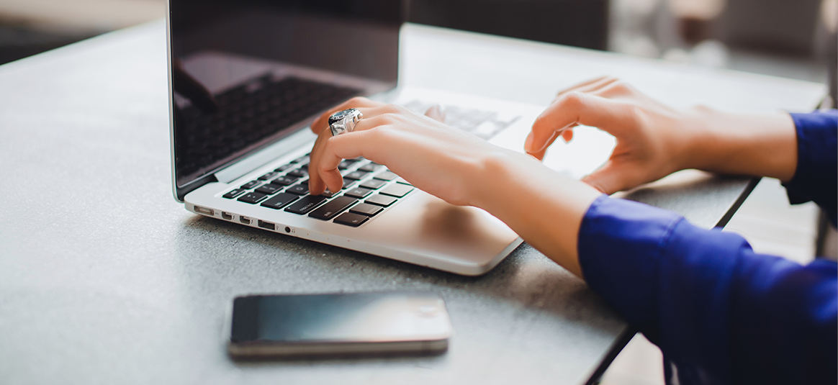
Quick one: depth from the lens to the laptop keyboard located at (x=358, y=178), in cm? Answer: 75.7cm
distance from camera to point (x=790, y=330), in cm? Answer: 57.7cm
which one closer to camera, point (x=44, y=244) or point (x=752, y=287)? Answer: Point (x=752, y=287)
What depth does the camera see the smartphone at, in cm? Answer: 57.8cm
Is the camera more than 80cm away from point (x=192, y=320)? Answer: Nope
